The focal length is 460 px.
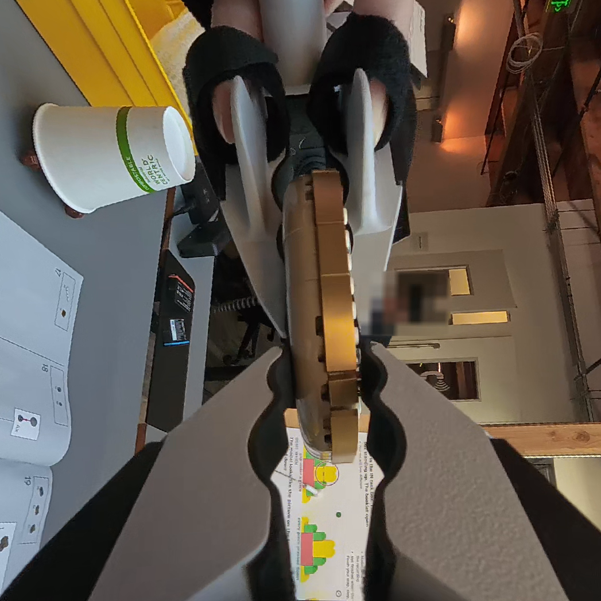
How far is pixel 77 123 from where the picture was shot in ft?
1.459

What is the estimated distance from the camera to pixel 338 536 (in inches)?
19.53

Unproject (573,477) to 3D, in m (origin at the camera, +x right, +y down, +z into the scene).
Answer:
(2.357, 1.545, 3.581)

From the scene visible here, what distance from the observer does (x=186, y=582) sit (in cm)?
6.2

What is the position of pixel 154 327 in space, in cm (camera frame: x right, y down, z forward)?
(-19.3, 4.8, 64.5)

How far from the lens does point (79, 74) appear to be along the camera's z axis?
529 millimetres

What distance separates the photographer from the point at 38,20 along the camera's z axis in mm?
487

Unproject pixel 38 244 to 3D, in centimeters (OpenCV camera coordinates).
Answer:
(-23.0, -4.0, 44.8)

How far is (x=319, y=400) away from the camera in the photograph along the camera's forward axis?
125 mm

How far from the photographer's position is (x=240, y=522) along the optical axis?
0.071m

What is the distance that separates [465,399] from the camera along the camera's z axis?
460.7 centimetres

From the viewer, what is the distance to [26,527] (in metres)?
0.370
